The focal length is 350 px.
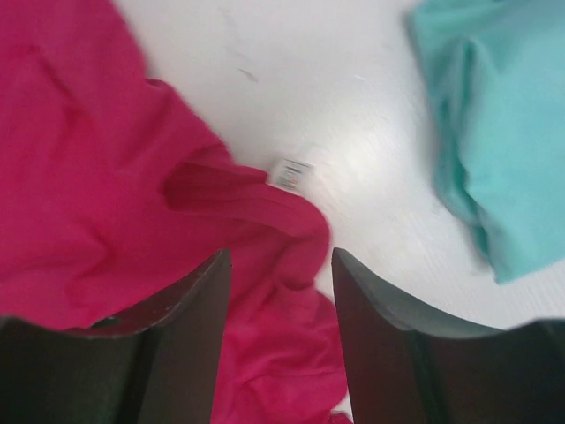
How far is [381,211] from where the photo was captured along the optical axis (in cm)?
27.5

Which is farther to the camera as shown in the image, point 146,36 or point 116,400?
point 146,36

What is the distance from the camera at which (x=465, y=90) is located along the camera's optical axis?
225 mm

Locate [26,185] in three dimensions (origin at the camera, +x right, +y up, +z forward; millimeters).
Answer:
(-194, 24, 257)

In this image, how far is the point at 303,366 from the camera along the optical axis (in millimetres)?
286

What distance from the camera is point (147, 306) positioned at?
8.5 centimetres

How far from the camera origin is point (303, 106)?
26.1cm

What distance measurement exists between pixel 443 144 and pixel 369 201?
7.2 centimetres

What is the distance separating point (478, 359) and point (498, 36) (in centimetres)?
23.7

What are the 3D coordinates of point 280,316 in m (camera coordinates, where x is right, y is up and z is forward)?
(-0.003, -0.081, 0.278)

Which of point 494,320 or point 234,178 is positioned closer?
point 234,178

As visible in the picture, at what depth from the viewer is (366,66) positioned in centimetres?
25.8

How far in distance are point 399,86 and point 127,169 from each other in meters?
0.214

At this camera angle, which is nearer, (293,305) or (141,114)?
(141,114)

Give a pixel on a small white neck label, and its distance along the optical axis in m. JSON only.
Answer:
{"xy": [290, 172], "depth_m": 0.265}

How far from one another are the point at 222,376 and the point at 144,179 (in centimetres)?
17.0

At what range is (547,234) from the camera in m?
0.247

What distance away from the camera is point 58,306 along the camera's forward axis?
268 millimetres

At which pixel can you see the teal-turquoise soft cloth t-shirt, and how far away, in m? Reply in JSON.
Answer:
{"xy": [494, 132], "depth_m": 0.214}
